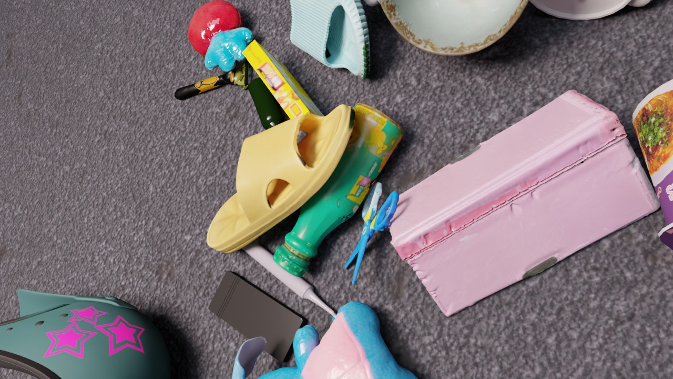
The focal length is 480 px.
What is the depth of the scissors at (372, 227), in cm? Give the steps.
Edges: (394, 191), (353, 284)
Physical span across the line of sight ≈ 11.4 cm
Span in pixels = √((394 - 353)² + (284 - 191)²) = 102 px
Distance from the camera = focal length × physical span / span in pixels = 480 × 11.4 / 102 = 53.6 cm
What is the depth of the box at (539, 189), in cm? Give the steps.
Edges: (401, 258), (627, 137)
Physical span across the line of sight ≈ 26.3 cm
Span in pixels = √((627 - 401)² + (258 - 137)²) = 256 px
Distance from the camera = focal length × physical span / span in pixels = 480 × 26.3 / 256 = 49.3 cm
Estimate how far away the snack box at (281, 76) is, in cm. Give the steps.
Edges: (250, 43), (306, 114)
Physical span across the line of sight ≈ 11.8 cm
Span in pixels = √((306 - 250)² + (114 - 43)²) = 90 px
Distance from the camera = focal length × physical span / span in pixels = 480 × 11.8 / 90 = 62.9 cm
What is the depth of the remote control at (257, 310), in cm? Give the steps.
Edges: (216, 289), (292, 340)
Physical span across the line of sight ≈ 11.4 cm
Span in pixels = √((292 - 216)² + (340 - 289)²) = 92 px
Distance from the camera = focal length × physical span / span in pixels = 480 × 11.4 / 92 = 59.5 cm
